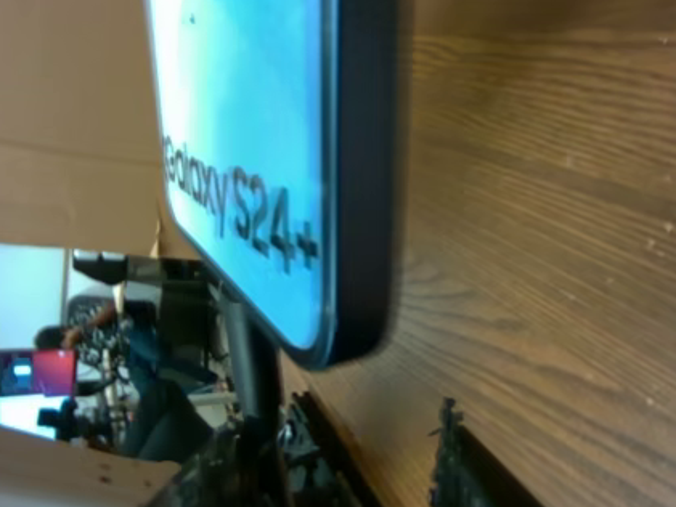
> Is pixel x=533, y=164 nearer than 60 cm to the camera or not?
Yes
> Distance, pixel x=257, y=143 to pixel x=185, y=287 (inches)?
145.6 in
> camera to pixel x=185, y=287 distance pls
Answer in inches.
141.7 in
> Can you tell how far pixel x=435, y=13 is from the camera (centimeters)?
40.0 cm
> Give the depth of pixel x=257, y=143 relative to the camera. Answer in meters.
0.057 m
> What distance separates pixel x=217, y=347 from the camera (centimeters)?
359.8 cm
